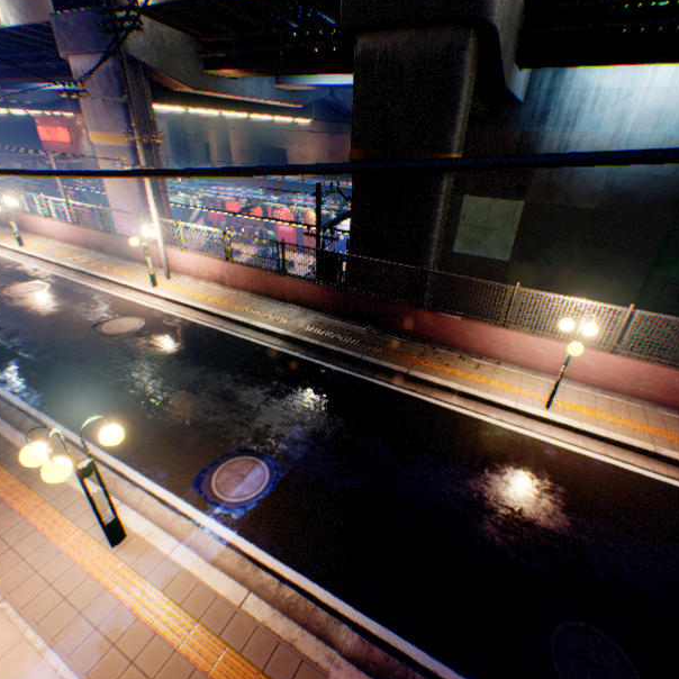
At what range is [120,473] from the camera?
22.2ft

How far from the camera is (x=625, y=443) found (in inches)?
301

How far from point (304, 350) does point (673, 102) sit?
57.2 ft

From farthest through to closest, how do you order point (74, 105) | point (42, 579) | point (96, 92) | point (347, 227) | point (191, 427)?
point (74, 105) > point (347, 227) > point (96, 92) > point (191, 427) > point (42, 579)

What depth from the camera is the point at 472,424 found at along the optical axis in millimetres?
8279

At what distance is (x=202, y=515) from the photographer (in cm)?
607

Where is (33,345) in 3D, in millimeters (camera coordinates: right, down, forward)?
(-8963, 192, 10618)

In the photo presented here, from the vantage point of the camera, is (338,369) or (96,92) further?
(96,92)

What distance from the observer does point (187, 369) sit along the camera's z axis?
32.2ft

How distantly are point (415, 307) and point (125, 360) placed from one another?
334 inches

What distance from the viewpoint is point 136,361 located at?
33.1 feet

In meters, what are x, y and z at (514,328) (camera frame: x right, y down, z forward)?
(4.73, -0.28, 9.70)

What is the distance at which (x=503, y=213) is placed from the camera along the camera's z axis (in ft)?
61.0

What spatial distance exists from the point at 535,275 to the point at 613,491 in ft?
48.3

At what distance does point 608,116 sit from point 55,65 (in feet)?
97.4

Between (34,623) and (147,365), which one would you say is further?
(147,365)

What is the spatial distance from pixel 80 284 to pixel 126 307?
137 inches

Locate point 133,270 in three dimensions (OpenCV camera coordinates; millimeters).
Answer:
(-9042, -3017, 15944)

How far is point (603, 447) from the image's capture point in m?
7.73

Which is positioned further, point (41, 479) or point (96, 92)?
point (96, 92)

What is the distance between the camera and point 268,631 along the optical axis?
4477 mm

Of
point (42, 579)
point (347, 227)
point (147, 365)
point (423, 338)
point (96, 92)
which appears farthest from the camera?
point (347, 227)

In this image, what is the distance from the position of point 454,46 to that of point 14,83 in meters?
34.7
